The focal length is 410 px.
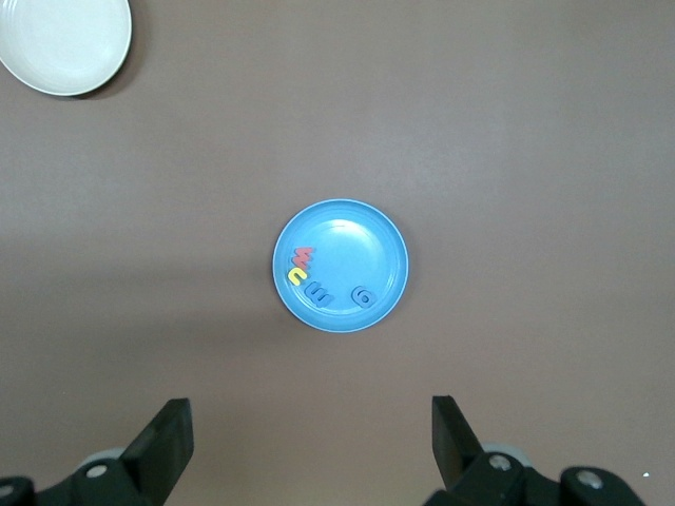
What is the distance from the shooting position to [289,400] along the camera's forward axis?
642 mm

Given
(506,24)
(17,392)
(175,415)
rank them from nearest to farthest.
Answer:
(175,415)
(506,24)
(17,392)

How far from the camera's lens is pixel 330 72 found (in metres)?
0.59

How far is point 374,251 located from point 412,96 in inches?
9.14

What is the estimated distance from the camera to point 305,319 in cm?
60.5

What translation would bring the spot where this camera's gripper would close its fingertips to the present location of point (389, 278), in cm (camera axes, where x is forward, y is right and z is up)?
(44.6, 8.5, 2.4)

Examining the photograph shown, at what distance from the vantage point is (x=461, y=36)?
22.90 inches

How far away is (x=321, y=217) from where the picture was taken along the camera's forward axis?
0.60 meters

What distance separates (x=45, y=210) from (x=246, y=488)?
1.759 feet

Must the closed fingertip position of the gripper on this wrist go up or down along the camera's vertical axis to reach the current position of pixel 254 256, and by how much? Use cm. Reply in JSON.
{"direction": "up", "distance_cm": 5.7}

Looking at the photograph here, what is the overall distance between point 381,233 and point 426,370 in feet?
0.75

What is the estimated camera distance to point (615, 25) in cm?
57.9

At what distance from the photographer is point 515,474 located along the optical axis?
99 mm

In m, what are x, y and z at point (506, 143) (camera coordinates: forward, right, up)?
(0.599, 0.246, 0.163)

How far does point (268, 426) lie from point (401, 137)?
1.614ft

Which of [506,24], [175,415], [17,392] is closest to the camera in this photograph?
[175,415]

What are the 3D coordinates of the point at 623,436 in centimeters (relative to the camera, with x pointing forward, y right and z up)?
(65.1, 45.7, -29.4)

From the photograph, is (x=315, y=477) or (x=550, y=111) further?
(x=315, y=477)

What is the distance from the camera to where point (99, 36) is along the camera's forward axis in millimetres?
577

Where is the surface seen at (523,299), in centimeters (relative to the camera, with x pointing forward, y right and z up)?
(62.5, 28.2, -7.0)

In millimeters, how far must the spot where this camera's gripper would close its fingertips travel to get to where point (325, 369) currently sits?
487

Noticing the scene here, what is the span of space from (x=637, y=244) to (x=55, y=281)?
89.1 cm

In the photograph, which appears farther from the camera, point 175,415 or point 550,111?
point 550,111

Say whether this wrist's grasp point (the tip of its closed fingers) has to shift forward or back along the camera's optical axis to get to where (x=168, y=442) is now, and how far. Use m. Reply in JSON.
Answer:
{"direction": "back", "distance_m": 0.036}

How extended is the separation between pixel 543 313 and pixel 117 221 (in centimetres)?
66.4

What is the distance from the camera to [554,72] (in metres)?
0.59

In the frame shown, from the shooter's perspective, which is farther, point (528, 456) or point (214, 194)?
point (528, 456)
